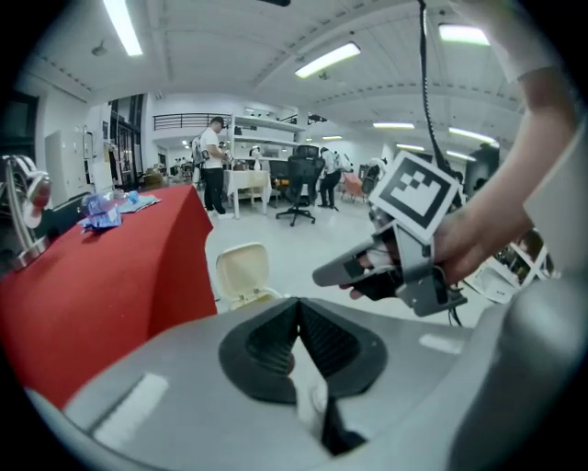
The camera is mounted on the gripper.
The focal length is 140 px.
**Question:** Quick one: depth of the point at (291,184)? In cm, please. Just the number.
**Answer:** 200.9

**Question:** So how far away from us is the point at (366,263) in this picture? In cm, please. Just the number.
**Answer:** 14.5

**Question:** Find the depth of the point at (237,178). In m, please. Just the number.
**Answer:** 2.041

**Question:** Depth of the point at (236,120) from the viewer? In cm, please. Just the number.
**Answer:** 231.3

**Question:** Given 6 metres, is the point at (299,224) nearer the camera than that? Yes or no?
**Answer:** Yes.

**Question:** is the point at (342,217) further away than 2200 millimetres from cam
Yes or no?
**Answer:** Yes.

